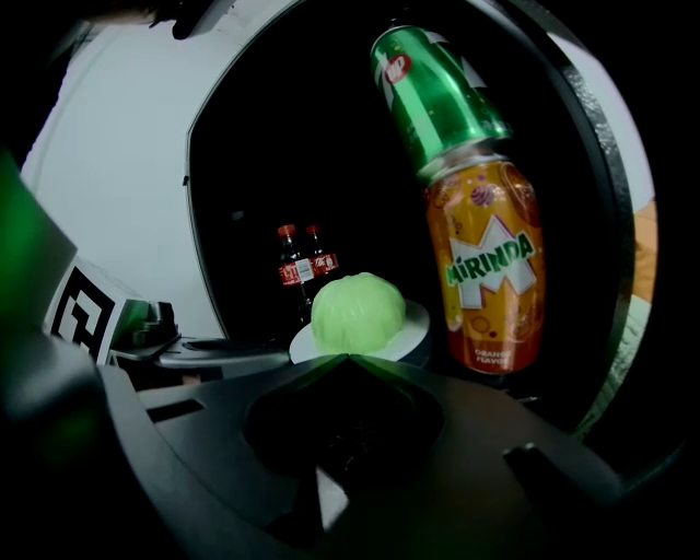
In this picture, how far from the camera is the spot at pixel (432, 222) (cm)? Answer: Approx. 8.1 centimetres.
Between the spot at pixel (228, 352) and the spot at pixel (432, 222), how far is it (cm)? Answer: Approx. 16.0 centimetres.
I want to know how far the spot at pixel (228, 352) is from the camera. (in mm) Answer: Approx. 99 millimetres.
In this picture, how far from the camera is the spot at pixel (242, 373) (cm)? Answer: Approx. 9.4 centimetres.
